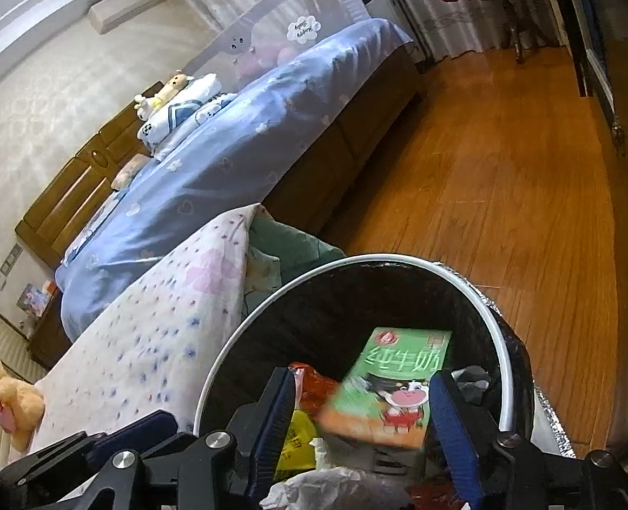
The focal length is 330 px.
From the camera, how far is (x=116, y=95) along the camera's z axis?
2133 millimetres

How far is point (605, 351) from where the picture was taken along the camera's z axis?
374mm

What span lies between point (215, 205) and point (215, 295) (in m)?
0.498

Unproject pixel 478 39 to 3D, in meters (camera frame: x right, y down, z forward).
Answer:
(0.975, -1.420, 1.606)

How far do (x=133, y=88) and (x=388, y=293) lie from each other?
115.11 inches

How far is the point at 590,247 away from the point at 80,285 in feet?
3.614

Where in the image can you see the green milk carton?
[394, 390]

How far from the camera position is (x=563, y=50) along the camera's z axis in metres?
1.189

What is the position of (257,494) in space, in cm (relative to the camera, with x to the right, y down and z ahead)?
(-1.5, 5.6, 6.3)

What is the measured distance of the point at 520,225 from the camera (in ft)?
2.179

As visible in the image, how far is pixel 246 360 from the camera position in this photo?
22.8 cm

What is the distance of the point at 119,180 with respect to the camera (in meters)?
2.085

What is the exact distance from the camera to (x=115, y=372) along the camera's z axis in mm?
288

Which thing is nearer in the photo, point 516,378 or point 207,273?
point 516,378

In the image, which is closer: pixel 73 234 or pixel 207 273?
pixel 207 273

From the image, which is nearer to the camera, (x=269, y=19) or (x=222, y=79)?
(x=269, y=19)

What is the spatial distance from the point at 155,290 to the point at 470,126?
3.816 feet

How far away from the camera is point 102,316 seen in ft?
1.490
